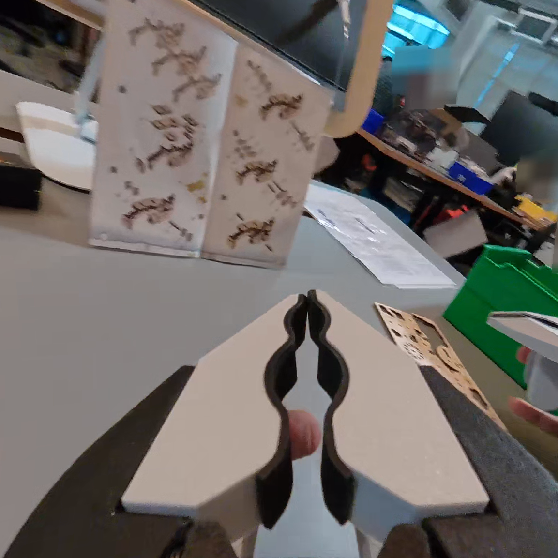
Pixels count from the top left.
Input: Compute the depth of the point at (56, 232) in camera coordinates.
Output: 29.3 cm.
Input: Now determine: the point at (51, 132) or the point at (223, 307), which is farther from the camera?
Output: The point at (51, 132).
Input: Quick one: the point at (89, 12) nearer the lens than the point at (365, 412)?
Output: Nope.
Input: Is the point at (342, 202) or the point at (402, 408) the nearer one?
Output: The point at (402, 408).
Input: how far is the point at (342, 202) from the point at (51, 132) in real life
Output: 45.6 cm.
